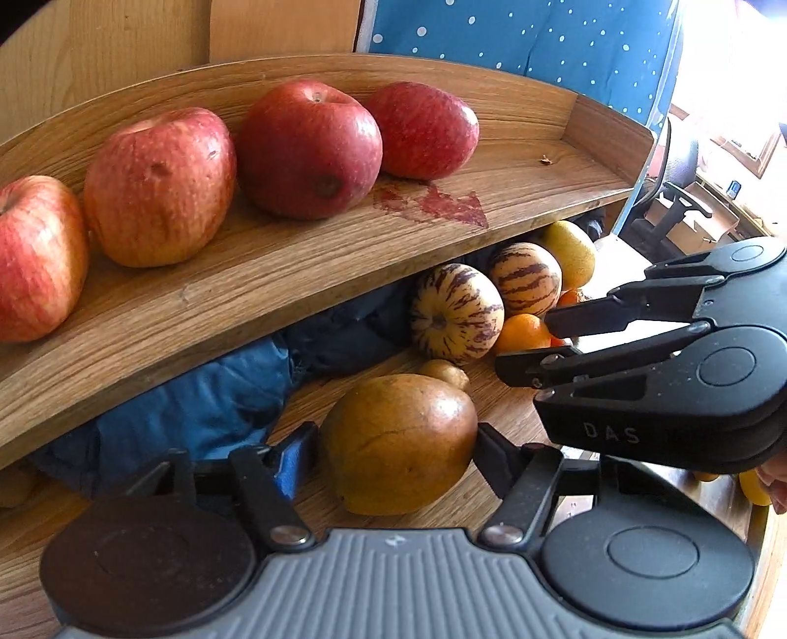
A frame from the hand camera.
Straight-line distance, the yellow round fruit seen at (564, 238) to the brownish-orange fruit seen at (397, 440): 0.196 m.
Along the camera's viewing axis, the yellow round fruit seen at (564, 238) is 0.230 m out.
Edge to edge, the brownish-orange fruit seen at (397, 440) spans 0.054 m.
